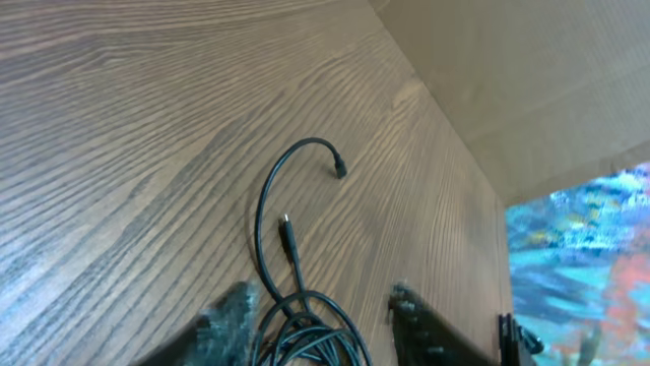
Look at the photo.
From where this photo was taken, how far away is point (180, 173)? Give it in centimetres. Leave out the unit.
23.7
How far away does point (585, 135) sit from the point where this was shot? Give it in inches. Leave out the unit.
28.4
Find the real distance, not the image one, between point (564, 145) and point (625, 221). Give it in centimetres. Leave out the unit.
25.9
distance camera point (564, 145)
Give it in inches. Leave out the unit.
29.4
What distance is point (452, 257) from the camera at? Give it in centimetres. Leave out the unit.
50.9
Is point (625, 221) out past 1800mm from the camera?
No
